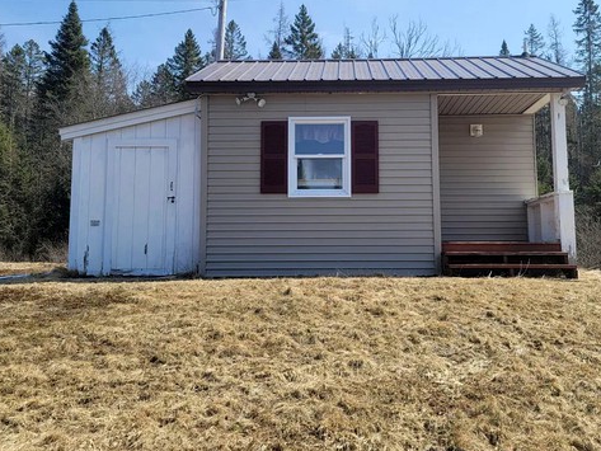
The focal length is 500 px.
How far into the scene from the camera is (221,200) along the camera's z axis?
722 centimetres

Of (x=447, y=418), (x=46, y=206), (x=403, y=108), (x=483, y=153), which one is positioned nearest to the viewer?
(x=447, y=418)

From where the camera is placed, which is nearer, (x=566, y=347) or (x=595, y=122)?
(x=566, y=347)

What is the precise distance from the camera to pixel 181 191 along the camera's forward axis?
7.52 meters

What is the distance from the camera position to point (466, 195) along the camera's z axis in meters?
8.71

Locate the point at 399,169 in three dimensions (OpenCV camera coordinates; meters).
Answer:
(1.43, -0.81, 7.10)

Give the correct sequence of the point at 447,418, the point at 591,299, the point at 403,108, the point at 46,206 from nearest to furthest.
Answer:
the point at 447,418 → the point at 591,299 → the point at 403,108 → the point at 46,206

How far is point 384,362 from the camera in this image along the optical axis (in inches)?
147

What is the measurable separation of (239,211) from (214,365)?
12.2ft

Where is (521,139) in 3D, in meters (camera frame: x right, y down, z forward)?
(3.93, -1.54, 8.62)

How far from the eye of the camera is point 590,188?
807 inches

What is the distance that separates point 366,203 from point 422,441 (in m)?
4.60

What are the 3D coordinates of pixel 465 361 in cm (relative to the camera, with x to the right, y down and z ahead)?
(124, 102, 377)

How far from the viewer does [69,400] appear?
10.6 feet

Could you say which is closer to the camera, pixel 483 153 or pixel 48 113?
pixel 483 153

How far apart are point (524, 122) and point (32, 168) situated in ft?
73.7

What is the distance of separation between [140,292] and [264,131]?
2.89m

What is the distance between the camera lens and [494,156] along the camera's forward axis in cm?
867

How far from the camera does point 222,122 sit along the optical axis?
7259 millimetres

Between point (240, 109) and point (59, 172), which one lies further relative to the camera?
point (59, 172)

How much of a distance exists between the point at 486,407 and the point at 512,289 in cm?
271

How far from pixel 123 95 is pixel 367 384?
26710mm

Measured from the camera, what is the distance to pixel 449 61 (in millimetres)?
8548
